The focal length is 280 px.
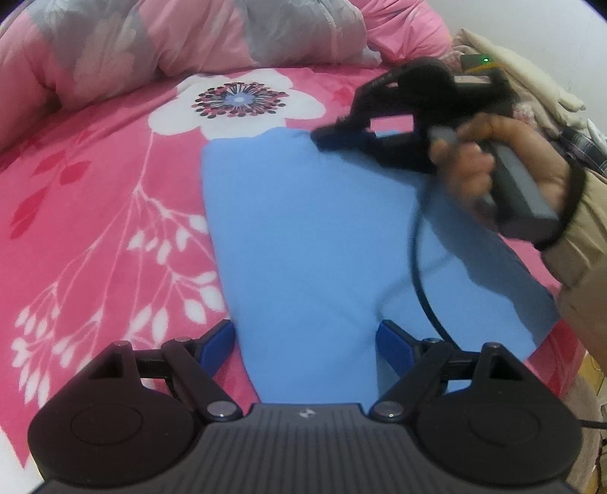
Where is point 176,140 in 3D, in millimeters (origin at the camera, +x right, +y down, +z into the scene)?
(-143, -132, 272)

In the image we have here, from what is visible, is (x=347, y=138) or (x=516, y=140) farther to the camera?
(x=347, y=138)

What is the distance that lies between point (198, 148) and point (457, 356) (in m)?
0.286

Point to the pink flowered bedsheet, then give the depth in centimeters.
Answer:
(95, 182), 21.7 centimeters

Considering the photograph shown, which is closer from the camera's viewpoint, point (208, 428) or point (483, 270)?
point (208, 428)

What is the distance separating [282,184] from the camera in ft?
0.718

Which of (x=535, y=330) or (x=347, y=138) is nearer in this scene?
(x=535, y=330)

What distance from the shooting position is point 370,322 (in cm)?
15.9

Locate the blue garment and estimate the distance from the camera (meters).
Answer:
(304, 236), 0.190 meters

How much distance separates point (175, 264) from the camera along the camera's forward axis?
0.571ft

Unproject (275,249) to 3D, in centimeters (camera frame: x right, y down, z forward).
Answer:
(-1.9, -0.6, 18.2)

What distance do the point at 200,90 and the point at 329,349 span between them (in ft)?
1.329

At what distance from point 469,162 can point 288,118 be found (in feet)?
0.777

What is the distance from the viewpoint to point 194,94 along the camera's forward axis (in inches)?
13.64

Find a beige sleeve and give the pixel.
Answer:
[581, 266]

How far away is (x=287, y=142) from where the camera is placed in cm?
25.3

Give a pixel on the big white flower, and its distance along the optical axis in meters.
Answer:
[237, 103], 0.340 meters

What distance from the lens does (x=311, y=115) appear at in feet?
1.111

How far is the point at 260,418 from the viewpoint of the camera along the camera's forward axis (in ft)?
0.190

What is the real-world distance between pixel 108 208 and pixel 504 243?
358mm

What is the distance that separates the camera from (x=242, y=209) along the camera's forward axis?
7.82 inches
